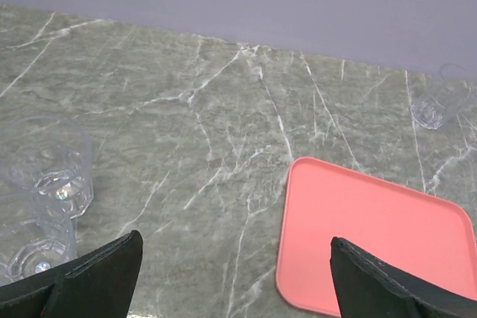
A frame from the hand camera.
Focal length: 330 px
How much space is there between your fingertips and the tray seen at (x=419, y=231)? ~43.0 centimeters
